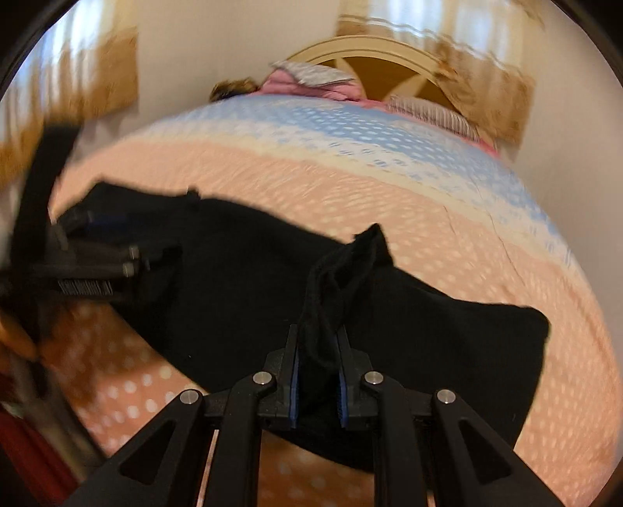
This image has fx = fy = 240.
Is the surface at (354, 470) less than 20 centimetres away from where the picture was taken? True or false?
true

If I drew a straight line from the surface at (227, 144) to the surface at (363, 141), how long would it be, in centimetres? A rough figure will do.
about 29 centimetres

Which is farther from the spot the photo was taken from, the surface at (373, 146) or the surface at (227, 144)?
the surface at (373, 146)

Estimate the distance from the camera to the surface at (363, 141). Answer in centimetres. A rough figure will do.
about 48 centimetres

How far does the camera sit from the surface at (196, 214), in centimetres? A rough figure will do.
about 21 centimetres

